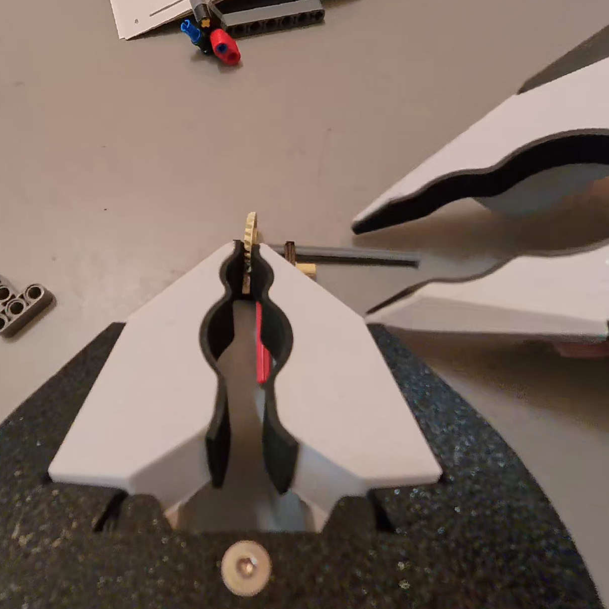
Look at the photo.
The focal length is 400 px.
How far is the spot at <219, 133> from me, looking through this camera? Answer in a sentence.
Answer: The spot at <219, 133> has a depth from the camera of 17.3 centimetres.
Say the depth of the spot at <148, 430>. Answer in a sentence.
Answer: The z-distance from the camera to the spot at <148, 430> is 6.9 centimetres.
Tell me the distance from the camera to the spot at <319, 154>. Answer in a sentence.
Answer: Relative to the camera, the spot at <319, 154> sits at a depth of 17.9 centimetres.
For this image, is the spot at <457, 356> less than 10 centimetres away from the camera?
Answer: No.
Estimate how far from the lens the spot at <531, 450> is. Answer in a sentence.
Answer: Seen from the camera, the spot at <531, 450> lies at a depth of 16.0 centimetres.
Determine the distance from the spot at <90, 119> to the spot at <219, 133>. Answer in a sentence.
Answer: The spot at <90, 119> and the spot at <219, 133> sit about 5.7 centimetres from each other.
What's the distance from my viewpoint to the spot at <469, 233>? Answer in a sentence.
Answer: The spot at <469, 233> lies at roughly 18.1 centimetres from the camera.
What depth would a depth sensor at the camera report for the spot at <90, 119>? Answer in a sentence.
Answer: The z-distance from the camera to the spot at <90, 119> is 16.4 centimetres.
